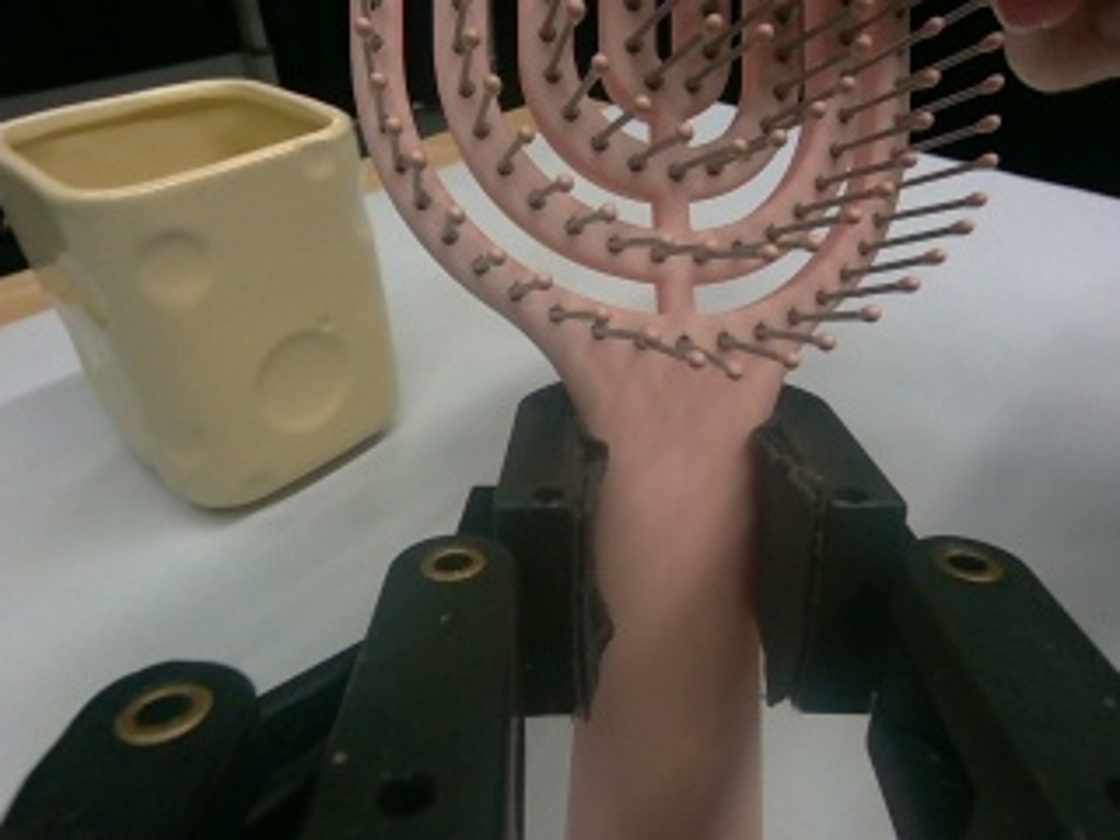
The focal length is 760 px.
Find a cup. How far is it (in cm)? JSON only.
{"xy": [180, 194], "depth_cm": 18.4}
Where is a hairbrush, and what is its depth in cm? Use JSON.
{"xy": [680, 488], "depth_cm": 8.9}
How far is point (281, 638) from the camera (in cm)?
21.0
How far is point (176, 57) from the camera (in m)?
1.58
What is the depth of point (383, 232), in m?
0.41
